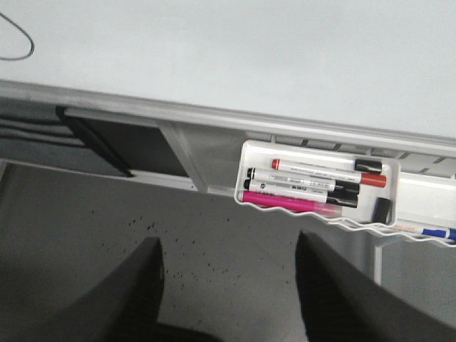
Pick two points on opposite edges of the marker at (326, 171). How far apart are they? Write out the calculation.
Real span ≈ 14.3 cm
Endpoints: (271, 163), (385, 181)
Span in pixels = √((385 − 271)² + (181 − 163)²) = 115 px
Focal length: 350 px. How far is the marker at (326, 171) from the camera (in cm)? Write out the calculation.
Depth = focal length × real span ÷ span in pixels = 350 × 14.3 ÷ 115 = 43.5 cm
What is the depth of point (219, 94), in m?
0.31
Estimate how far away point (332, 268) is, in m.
0.09
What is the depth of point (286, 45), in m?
0.27
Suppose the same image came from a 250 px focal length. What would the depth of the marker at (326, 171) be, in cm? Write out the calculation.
Depth = focal length × real span ÷ span in pixels = 250 × 14.3 ÷ 115 = 31.1 cm
